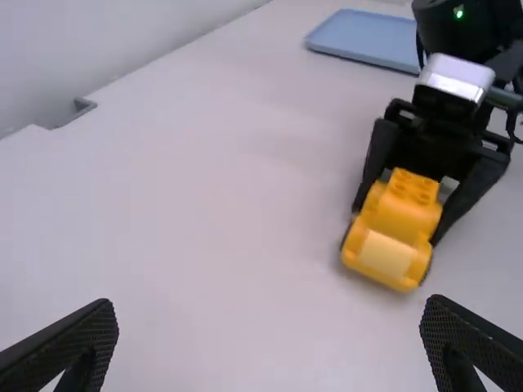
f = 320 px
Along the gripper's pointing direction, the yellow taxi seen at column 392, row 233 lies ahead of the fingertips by 11.3 centimetres.
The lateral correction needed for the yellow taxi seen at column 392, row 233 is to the right.
